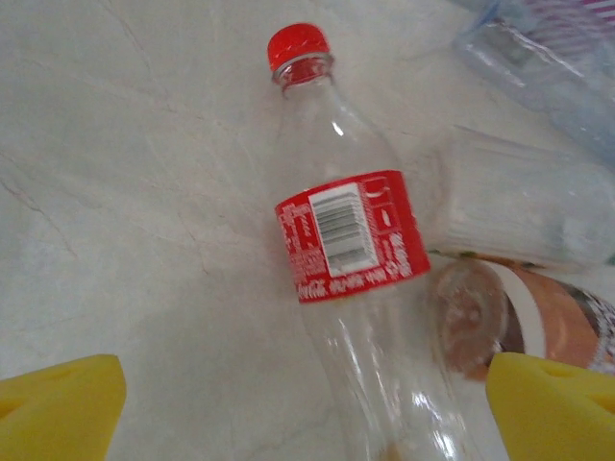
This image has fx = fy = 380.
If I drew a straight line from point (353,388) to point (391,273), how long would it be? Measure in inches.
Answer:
About 3.4 in apart.
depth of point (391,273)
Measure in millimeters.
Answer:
About 148 mm from the camera.
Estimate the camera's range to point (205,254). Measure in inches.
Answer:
Its depth is about 7.6 in.
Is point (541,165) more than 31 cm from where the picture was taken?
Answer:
no
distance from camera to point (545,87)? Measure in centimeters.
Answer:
Approximately 24.1 cm.
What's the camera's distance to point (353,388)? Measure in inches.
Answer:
The depth is 7.9 in.
